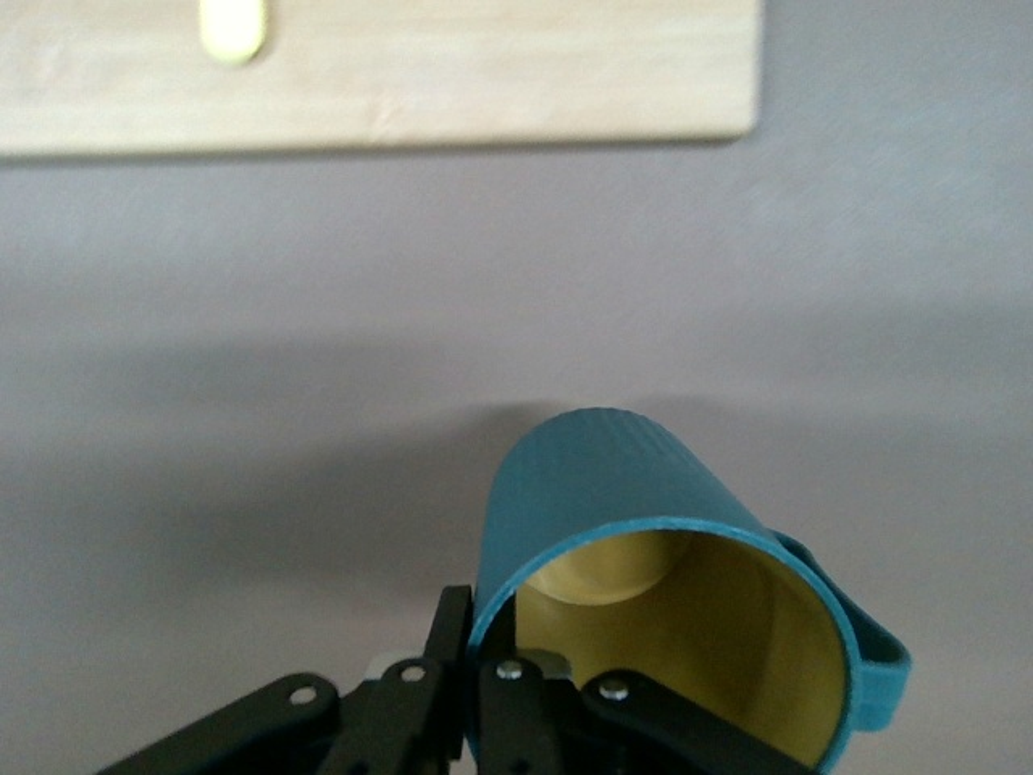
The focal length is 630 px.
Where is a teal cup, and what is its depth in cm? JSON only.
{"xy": [630, 564], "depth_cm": 21.5}
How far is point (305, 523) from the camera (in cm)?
28.2
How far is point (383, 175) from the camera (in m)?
0.25
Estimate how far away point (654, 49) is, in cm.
23.1
